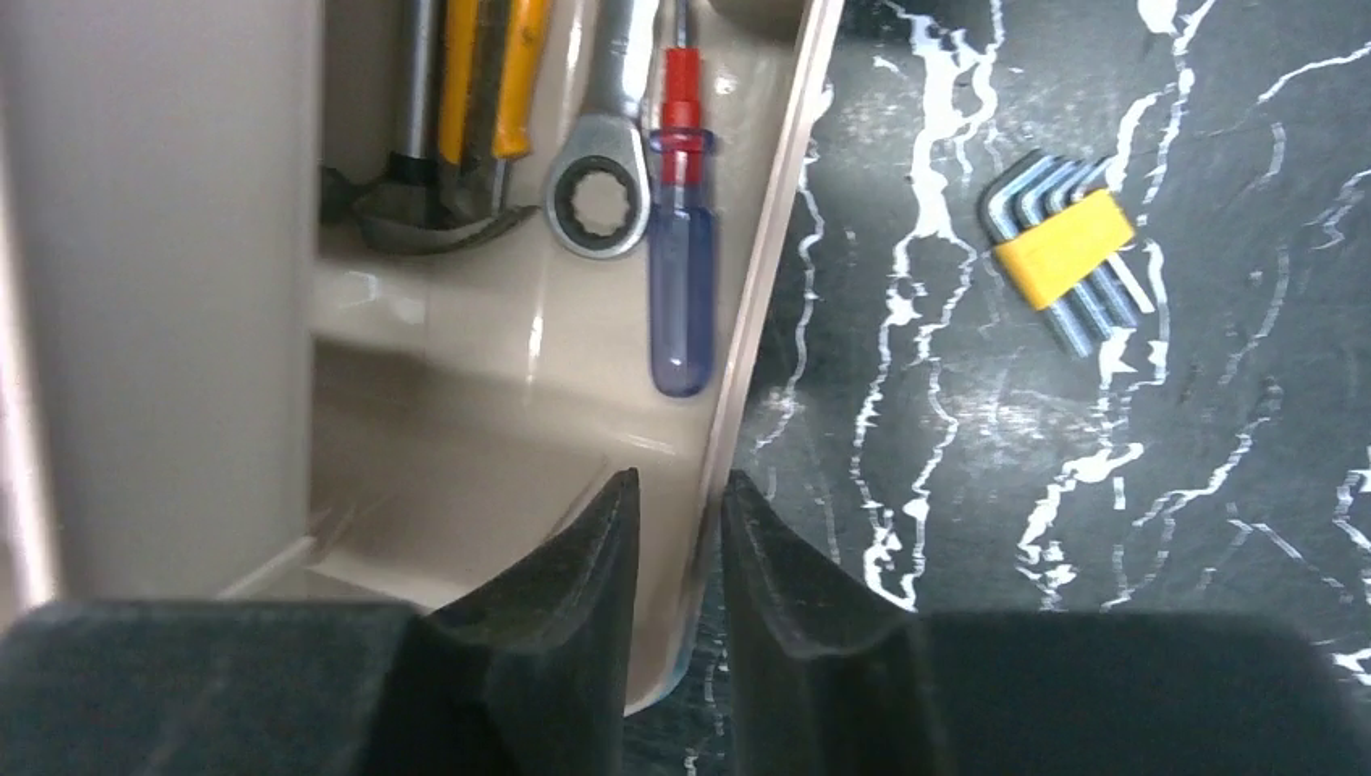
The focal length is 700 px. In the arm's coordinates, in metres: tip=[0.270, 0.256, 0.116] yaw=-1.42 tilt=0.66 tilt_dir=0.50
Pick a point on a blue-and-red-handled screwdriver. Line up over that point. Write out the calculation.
Blue-and-red-handled screwdriver: at (679, 307)
Spot straight below the gripper: (728, 380)
Error right in the picture ≈ -0.013 m
Error up in the picture ≈ 0.025 m
Picture right, in the arm's axes = (cos(yaw), sin(yaw)) = (cos(-1.42), sin(-1.42)) = (0.150, -0.989)
Picture up, in the arm's axes = (-sin(yaw), cos(yaw)) = (0.989, 0.150)
Move = error right * picture right + error up * picture up = -0.013 * (0.150, -0.989) + 0.025 * (0.989, 0.150) = (0.023, 0.017) m
Target = tip + move = (0.270, 0.256) + (0.023, 0.017) = (0.293, 0.273) m
Length of the move = sqrt(0.023^2 + 0.017^2) = 0.029 m
Already lined up (within 0.02 m)? 0.029 >= 0.02, so no
